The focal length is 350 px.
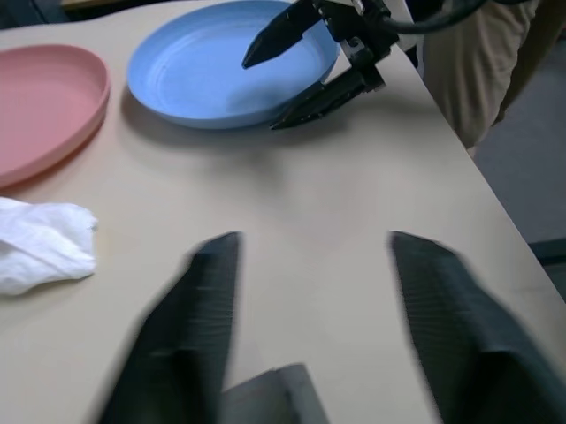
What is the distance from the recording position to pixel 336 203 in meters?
0.234

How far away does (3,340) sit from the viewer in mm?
203

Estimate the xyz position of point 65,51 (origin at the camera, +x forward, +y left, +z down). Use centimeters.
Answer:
(35.4, 22.4, -16.7)

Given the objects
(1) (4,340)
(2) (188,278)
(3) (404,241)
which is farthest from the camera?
(1) (4,340)

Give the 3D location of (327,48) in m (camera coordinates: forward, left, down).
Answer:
(0.324, -0.040, -0.155)

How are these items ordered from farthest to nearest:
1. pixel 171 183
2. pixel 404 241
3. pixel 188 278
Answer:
pixel 171 183 > pixel 404 241 > pixel 188 278

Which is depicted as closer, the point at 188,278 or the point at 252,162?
the point at 188,278

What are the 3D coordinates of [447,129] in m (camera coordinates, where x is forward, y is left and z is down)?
(0.267, -0.125, -0.065)

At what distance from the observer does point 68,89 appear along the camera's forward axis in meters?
0.342

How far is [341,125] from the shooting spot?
0.278m

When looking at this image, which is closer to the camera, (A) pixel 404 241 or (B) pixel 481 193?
(A) pixel 404 241

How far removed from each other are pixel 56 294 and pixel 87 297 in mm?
22

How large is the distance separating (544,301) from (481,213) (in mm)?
61

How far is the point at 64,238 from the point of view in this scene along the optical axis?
0.741 ft

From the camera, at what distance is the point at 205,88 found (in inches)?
12.74

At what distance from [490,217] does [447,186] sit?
3.3 centimetres

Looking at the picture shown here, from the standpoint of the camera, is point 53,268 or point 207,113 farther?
point 207,113

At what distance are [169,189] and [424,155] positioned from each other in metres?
0.189

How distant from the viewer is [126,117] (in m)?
0.316

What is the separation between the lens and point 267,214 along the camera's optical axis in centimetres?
23.5

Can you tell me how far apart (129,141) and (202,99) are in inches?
2.89

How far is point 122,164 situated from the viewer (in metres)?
0.280

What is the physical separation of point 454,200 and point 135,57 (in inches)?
12.21
